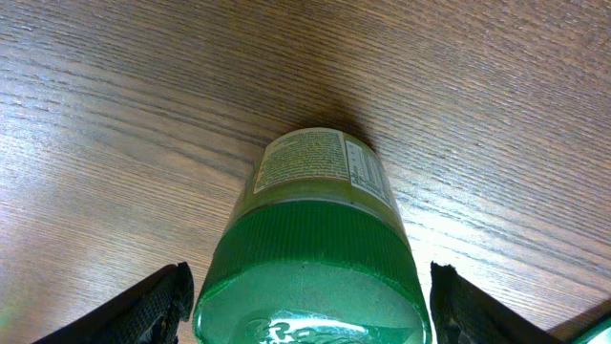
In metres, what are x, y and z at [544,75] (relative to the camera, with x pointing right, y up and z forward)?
(0.099, 0.039, 0.126)

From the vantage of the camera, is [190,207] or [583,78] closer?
[583,78]

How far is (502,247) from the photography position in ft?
0.558

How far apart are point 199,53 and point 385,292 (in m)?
0.116

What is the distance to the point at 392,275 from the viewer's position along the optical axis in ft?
0.248

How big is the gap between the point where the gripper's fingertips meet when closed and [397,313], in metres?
0.030

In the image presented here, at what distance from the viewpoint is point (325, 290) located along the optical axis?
75 millimetres

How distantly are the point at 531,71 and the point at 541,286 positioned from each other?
13.2 cm

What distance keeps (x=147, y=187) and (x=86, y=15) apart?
0.084 meters

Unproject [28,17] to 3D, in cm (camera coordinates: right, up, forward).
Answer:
(-11.5, 6.4, 12.8)

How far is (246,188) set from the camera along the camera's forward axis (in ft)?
0.376

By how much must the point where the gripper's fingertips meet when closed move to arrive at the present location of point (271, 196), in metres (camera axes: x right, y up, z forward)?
(-0.009, 0.027, 0.001)

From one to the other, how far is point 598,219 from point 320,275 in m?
0.169

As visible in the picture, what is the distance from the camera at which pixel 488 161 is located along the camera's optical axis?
0.146 m

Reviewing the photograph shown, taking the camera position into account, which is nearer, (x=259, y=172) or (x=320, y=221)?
(x=320, y=221)

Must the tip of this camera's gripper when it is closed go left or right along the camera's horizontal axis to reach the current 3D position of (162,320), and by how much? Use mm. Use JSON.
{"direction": "left", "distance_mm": 38}

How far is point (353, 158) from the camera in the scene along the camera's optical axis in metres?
0.115

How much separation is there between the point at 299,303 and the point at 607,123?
0.155 m

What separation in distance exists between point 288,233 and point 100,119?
0.124 meters

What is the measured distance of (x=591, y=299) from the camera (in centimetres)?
18.4

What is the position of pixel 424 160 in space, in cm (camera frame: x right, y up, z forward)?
(5.8, 0.5, 14.8)

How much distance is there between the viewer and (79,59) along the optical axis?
0.444ft

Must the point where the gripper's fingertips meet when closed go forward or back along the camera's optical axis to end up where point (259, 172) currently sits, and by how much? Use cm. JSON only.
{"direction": "forward", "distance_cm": 2.2}

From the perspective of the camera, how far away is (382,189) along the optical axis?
0.109 meters

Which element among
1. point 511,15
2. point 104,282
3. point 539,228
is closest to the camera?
point 511,15

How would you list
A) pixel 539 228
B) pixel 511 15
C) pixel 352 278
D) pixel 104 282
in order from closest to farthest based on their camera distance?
pixel 352 278 < pixel 511 15 < pixel 539 228 < pixel 104 282

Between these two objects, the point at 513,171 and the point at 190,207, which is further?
the point at 190,207
